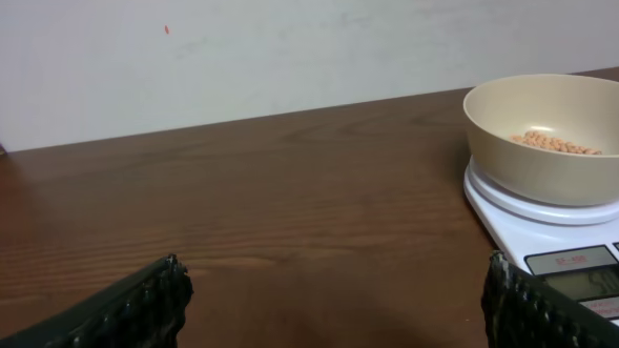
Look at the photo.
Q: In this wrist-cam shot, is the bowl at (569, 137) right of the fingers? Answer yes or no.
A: yes
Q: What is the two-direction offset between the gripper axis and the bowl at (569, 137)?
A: 9.6 inches right / 2.6 inches down
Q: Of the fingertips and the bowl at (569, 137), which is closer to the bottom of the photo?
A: the fingertips
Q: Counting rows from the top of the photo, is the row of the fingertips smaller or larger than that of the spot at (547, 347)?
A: smaller
